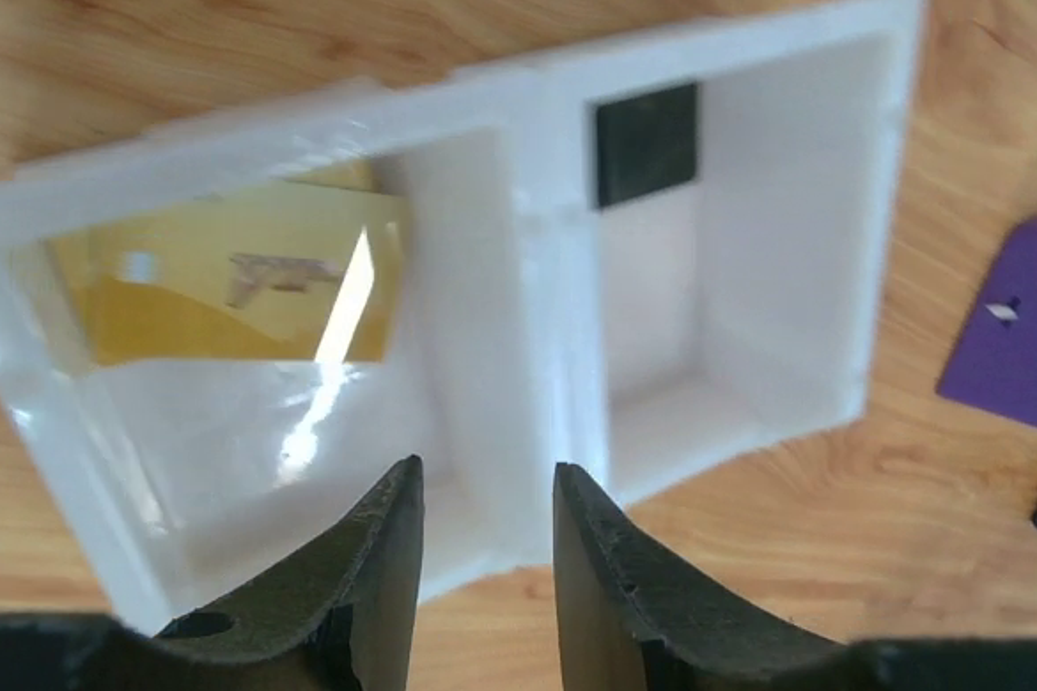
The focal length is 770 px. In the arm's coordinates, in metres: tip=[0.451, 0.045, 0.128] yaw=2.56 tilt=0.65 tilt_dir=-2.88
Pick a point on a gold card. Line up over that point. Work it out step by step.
Gold card: at (247, 273)
Going straight down, the gripper lands at: (329, 311)
Error right in the image ≈ -0.024 m
Error up in the image ≈ 0.015 m
Image right, in the arm's axes = (cos(yaw), sin(yaw)) = (cos(2.56), sin(2.56)) = (-0.836, 0.549)
Image up, in the arm's axes = (-sin(yaw), cos(yaw)) = (-0.549, -0.836)
Move = error right · image right + error up · image up = -0.024 · (-0.836, 0.549) + 0.015 · (-0.549, -0.836) = (0.012, -0.026) m
Target = tip + move = (0.451, 0.045) + (0.012, -0.026) = (0.463, 0.019) m
Length of the move = √(0.012² + (-0.026)²) = 0.029 m
Lined up already (within 0.02 m)? 0.029 ≥ 0.02, so no
